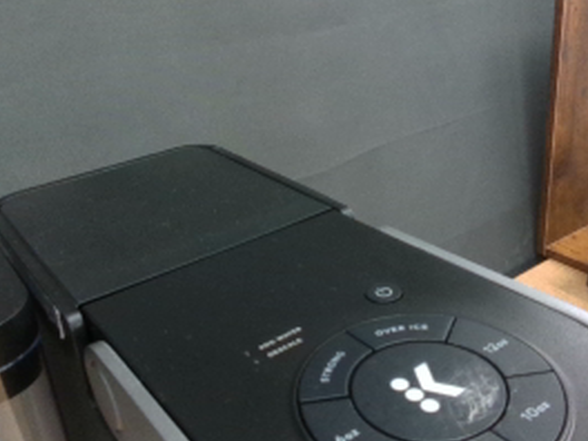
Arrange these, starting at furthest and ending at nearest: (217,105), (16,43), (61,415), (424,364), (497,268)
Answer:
(497,268)
(217,105)
(16,43)
(61,415)
(424,364)

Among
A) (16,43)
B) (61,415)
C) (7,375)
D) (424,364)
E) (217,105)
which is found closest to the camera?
(424,364)

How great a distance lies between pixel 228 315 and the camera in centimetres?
21.5

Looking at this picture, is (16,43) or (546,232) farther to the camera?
(546,232)

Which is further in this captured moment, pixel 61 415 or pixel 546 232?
pixel 546 232

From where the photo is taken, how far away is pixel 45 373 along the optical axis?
9.86 inches

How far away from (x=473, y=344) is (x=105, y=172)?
0.218m

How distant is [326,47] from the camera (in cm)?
61.2

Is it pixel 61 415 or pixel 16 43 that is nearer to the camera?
pixel 61 415

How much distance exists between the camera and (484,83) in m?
0.749

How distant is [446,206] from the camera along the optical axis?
2.461 ft

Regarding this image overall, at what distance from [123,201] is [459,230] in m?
0.534

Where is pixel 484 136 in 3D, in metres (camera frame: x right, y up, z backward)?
(0.215, 0.094, -0.766)

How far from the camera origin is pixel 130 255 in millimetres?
259

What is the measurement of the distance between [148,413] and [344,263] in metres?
0.087

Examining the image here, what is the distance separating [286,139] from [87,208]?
0.317m

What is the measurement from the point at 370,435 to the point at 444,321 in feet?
0.163

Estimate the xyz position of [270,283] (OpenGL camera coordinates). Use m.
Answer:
(-0.008, -0.021, -0.230)

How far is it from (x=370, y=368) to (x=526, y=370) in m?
0.040

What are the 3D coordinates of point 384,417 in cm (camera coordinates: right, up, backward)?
(2.2, -4.8, -16.7)

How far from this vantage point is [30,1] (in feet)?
1.473

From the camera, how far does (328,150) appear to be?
63.3 cm

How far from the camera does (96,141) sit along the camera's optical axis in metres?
0.497
